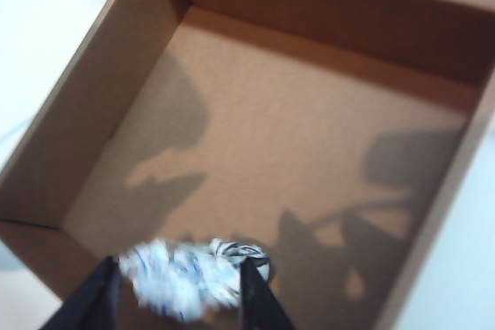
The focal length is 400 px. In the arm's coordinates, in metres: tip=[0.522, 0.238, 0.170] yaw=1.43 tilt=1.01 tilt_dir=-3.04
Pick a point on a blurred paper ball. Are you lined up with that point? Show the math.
Blurred paper ball: pixel (183, 278)
Where the gripper would land if lowered vertically: (292, 286)
Offset right in the image ≈ -0.049 m
Offset up in the image ≈ 0.002 m
Image right, in the arm's axes = (cos(yaw), sin(yaw)) = (cos(1.43), sin(1.43)) = (0.140, 0.990)
Image up, in the arm's axes = (-sin(yaw), cos(yaw)) = (-0.990, 0.140)
Move = offset right * image right + offset up * image up = -0.049 * (0.140, 0.990) + 0.002 * (-0.990, 0.140) = (-0.009, -0.048) m
Target = tip + move = (0.522, 0.238) + (-0.009, -0.048) = (0.513, 0.190) m
Distance to move = sqrt((-0.009)^2 + (-0.048)^2) = 0.049 m
Lined up (within 0.02 m)? 0.049 >= 0.02, so no
